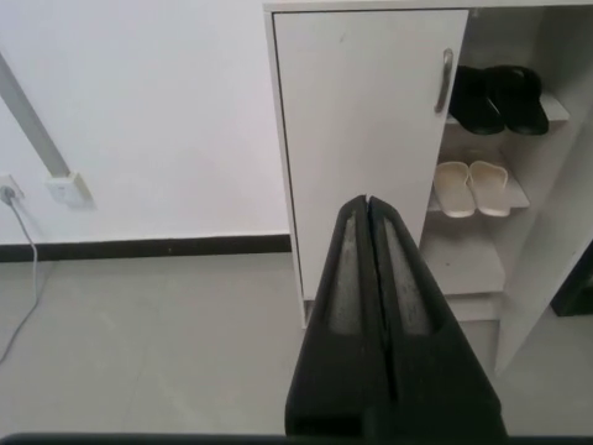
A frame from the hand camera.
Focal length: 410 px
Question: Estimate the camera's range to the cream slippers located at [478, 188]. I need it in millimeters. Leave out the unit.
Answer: 938

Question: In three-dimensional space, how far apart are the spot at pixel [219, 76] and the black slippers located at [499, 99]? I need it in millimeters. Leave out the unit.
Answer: 613

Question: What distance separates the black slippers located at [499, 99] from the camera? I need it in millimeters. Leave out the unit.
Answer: 783

